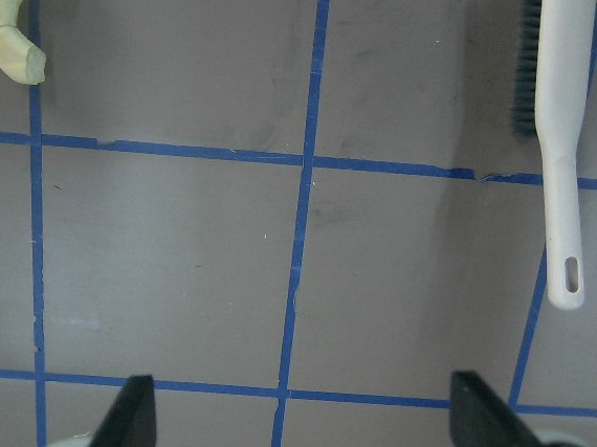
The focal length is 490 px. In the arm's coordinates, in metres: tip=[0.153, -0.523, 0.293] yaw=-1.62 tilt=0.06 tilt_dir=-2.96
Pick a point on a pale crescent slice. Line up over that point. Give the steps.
Pale crescent slice: pixel (14, 15)
Spot straight below the gripper: (274, 219)
Error right in the picture ≈ -0.207 m
Error up in the picture ≈ 0.180 m
Picture right, in the arm's axes = (cos(yaw), sin(yaw)) = (cos(-1.62), sin(-1.62)) = (-0.049, -0.999)
Picture up, in the arm's axes = (-sin(yaw), cos(yaw)) = (0.999, -0.049)
Move = error right × picture right + error up × picture up = -0.207 × (-0.049, -0.999) + 0.180 × (0.999, -0.049) = (0.190, 0.198) m
Goal = tip + move = (0.153, -0.523) + (0.190, 0.198) = (0.343, -0.325) m
Distance to move = √(0.190² + 0.198²) = 0.274 m
Lined up before the move (within 0.02 m)? 0.274 ≥ 0.02, so no
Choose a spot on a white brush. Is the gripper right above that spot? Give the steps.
White brush: pixel (560, 114)
Spot straight below the gripper: (274, 219)
Error right in the picture ≈ 0.224 m
Error up in the picture ≈ 0.088 m
Picture right, in the arm's axes = (cos(yaw), sin(yaw)) = (cos(-1.62), sin(-1.62)) = (-0.049, -0.999)
Picture up, in the arm's axes = (-sin(yaw), cos(yaw)) = (0.999, -0.049)
Move = error right × picture right + error up × picture up = 0.224 × (-0.049, -0.999) + 0.088 × (0.999, -0.049) = (0.077, -0.228) m
Goal = tip + move = (0.153, -0.523) + (0.077, -0.228) = (0.230, -0.751) m
Distance to move = √(0.077² + (-0.228)²) = 0.241 m
Lined up (within 0.02 m)? 0.241 ≥ 0.02, so no
